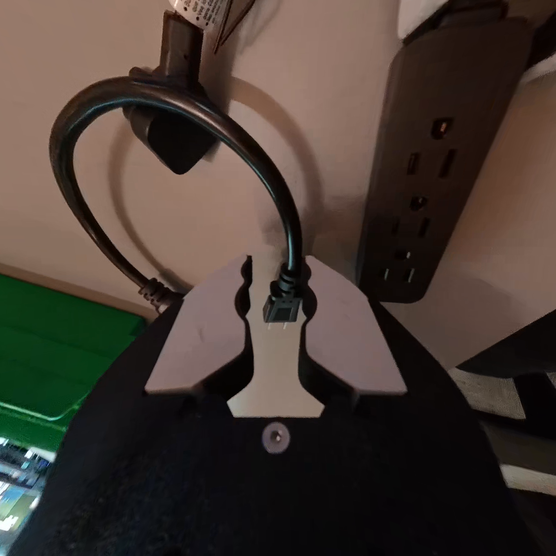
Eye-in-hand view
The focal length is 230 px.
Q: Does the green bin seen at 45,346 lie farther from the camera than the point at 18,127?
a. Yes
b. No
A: a. Yes
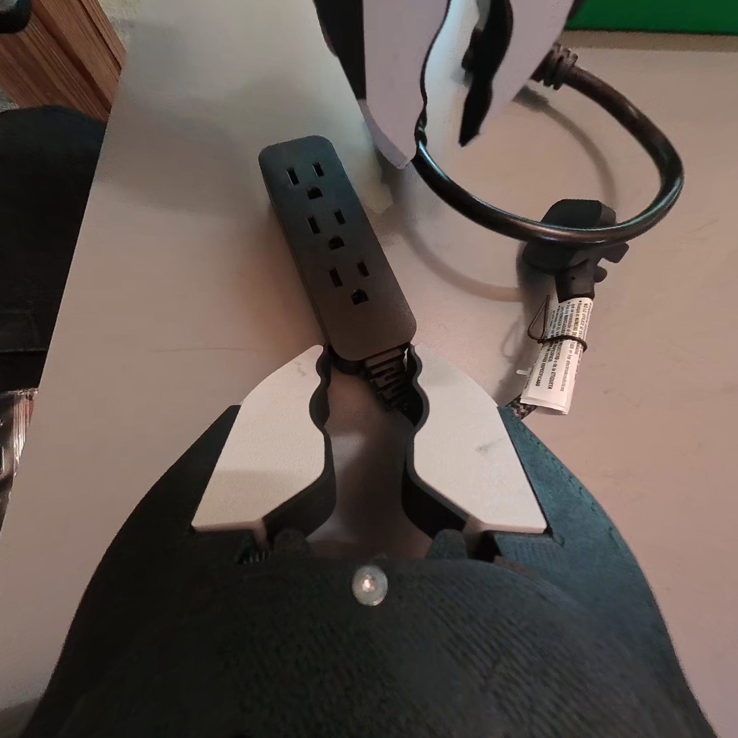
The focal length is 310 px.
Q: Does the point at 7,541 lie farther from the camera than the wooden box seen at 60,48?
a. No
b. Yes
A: a. No
